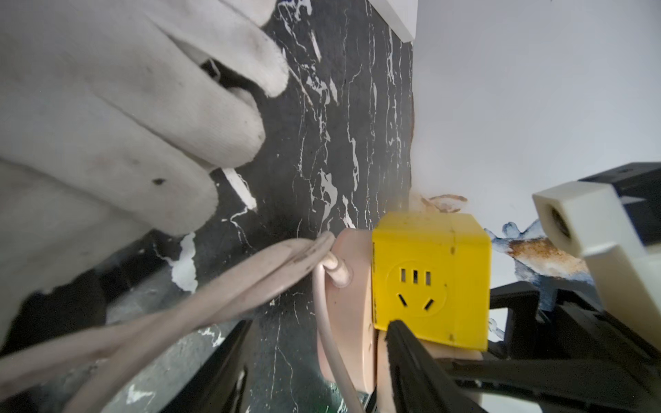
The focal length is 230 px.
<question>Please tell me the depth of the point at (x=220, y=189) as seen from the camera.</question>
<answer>It's roughly 11.9 cm from the lens.</answer>
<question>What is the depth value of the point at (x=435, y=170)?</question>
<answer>The depth is 45.7 cm.</answer>
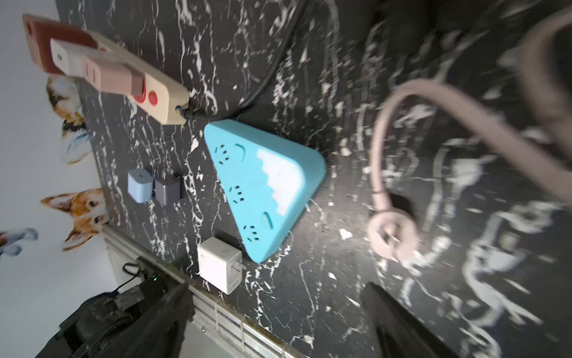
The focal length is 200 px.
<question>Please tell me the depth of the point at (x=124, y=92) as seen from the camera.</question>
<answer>It's roughly 24.1 cm from the lens.</answer>
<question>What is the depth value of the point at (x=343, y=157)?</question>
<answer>The depth is 18.1 cm.</answer>
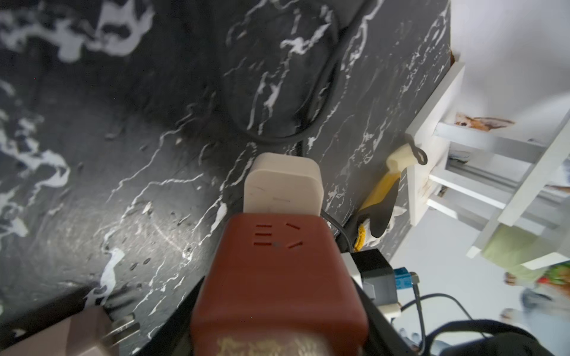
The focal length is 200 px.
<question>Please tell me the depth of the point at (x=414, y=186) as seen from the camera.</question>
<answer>It's roughly 44.1 cm from the lens.</answer>
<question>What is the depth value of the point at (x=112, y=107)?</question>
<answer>The depth is 10.2 cm.</answer>
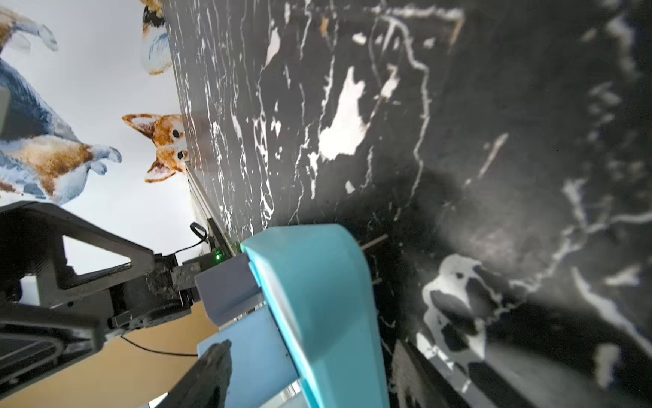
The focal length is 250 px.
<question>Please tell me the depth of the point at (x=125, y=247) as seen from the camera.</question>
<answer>It's roughly 15.7 cm from the lens.</answer>
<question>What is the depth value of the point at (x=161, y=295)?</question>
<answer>The depth is 32.4 cm.</answer>
